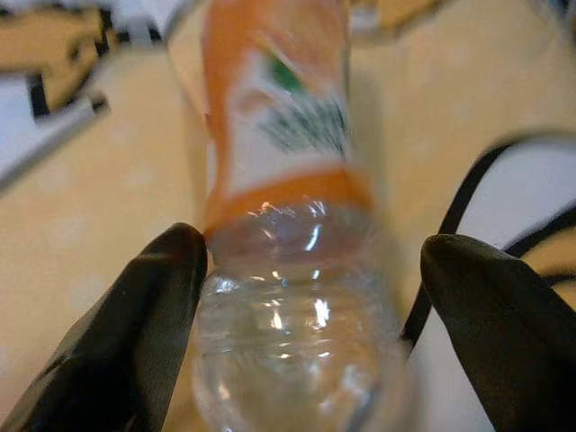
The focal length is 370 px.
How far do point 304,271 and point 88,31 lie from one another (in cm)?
16.9

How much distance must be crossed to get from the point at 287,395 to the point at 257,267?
32 millimetres

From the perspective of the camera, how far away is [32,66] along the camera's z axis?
0.17 m

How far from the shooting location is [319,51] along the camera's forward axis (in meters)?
0.12

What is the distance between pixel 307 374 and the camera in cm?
9.0

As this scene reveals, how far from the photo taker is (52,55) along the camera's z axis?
0.17 m

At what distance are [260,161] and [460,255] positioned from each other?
55 millimetres

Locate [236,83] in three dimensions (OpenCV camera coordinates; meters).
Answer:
(-0.016, -0.039, 0.110)

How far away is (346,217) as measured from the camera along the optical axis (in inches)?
3.94

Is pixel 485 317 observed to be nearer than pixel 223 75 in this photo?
Yes

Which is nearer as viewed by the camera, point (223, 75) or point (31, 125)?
point (223, 75)

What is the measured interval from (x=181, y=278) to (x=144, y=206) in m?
0.06

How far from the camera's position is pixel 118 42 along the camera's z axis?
0.18 metres

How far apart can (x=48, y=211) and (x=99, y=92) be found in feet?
0.20

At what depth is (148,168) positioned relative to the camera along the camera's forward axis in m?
0.14

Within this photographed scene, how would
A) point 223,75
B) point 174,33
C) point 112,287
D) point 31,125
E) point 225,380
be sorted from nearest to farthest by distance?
point 112,287
point 225,380
point 223,75
point 31,125
point 174,33

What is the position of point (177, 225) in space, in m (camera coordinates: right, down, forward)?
(-0.031, 0.003, 0.102)

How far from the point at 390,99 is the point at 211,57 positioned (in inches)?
3.27

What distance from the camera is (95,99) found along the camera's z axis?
15.5 cm

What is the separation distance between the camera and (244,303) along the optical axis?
0.10 m

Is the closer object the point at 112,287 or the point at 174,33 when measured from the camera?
the point at 112,287

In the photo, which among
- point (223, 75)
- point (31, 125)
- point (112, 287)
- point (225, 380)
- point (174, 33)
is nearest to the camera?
point (112, 287)

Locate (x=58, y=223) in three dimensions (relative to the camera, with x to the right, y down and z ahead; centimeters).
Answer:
(-7.9, 0.4, 12.6)
